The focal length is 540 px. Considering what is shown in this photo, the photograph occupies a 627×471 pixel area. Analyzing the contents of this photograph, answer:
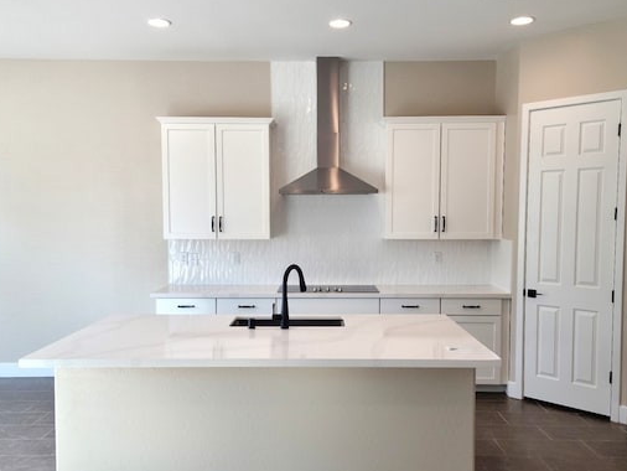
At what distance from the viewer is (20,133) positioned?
16.2 feet

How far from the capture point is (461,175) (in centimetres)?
472

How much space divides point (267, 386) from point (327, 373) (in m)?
0.31

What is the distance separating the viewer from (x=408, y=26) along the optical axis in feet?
13.3

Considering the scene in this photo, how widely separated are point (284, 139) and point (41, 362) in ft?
10.6

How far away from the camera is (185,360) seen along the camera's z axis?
7.55ft

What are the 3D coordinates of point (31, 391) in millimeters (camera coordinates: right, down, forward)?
(-2414, 1332, 4581)

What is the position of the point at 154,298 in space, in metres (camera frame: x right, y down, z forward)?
(-1.36, 0.53, 4.59)

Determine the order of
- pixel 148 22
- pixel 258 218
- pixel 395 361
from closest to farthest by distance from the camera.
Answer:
pixel 395 361
pixel 148 22
pixel 258 218

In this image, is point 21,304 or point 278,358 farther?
point 21,304

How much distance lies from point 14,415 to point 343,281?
2897mm

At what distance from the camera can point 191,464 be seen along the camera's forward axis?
8.82ft

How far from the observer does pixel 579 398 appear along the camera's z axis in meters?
4.07

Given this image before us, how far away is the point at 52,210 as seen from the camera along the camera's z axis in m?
4.96

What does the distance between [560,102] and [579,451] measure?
2489 mm

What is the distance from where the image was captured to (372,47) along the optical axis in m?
4.58

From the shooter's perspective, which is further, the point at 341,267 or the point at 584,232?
the point at 341,267

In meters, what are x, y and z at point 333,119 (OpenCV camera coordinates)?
(0.18, -1.04, 4.91)

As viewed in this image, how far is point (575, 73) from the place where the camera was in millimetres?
4072

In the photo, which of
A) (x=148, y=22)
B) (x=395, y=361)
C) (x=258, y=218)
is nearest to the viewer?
(x=395, y=361)

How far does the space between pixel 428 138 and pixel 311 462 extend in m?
3.02

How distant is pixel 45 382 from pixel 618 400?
4.70m
